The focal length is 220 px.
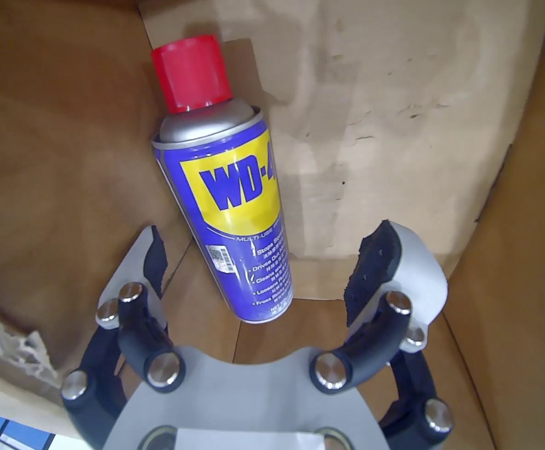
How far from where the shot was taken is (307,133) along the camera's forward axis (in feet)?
0.48

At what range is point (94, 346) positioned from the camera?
0.07 metres

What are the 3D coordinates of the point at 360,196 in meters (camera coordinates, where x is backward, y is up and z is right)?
(-0.174, 0.022, 0.067)

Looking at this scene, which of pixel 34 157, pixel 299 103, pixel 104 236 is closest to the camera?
pixel 34 157

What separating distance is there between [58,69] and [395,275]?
14.9cm

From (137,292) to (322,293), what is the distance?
0.22 meters

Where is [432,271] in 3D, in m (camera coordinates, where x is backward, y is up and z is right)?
(-0.082, -0.017, 0.058)

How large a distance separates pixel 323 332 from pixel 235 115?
0.23 metres

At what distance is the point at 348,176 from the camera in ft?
0.54

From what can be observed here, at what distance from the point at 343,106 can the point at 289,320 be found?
0.720ft

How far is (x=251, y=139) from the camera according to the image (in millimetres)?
105

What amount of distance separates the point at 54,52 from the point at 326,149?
14.6cm

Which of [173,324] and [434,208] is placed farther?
[434,208]

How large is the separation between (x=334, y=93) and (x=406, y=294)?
0.383 feet

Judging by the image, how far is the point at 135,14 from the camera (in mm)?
106

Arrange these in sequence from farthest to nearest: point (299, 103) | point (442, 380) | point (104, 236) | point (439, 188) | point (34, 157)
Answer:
point (442, 380) > point (439, 188) > point (299, 103) > point (104, 236) > point (34, 157)

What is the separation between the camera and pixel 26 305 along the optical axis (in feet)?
0.20

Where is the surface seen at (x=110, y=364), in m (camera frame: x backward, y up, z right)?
(-0.071, -0.049, -0.057)

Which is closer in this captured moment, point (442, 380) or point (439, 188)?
point (439, 188)

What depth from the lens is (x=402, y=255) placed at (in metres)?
0.09

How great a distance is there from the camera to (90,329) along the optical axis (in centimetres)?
8.3

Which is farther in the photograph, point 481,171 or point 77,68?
point 481,171

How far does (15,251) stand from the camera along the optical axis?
0.06 metres
